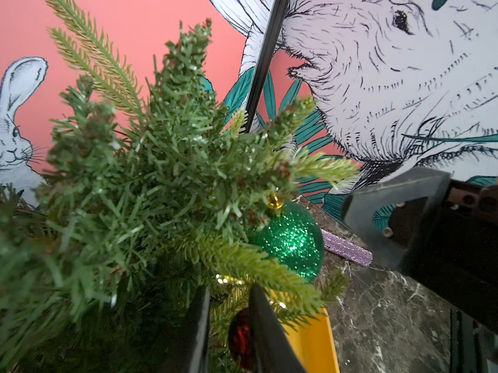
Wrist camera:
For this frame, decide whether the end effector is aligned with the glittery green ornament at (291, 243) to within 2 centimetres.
No
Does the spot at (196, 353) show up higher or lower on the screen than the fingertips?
Lower
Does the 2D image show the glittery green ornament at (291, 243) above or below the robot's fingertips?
Above
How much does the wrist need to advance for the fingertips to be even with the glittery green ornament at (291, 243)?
4 centimetres
